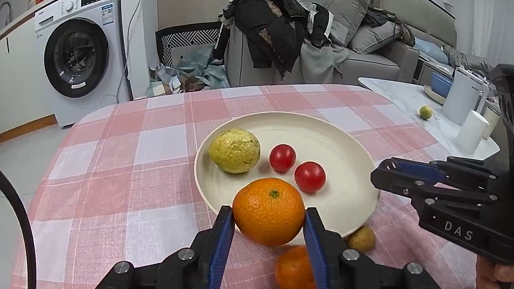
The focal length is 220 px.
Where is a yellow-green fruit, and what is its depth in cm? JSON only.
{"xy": [235, 149], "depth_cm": 25.6}
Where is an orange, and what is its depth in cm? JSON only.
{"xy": [269, 211], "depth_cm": 11.2}
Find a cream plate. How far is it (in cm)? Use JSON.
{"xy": [346, 201], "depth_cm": 26.0}
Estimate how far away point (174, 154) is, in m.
0.314
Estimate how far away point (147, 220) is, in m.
0.221
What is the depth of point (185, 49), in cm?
181.6
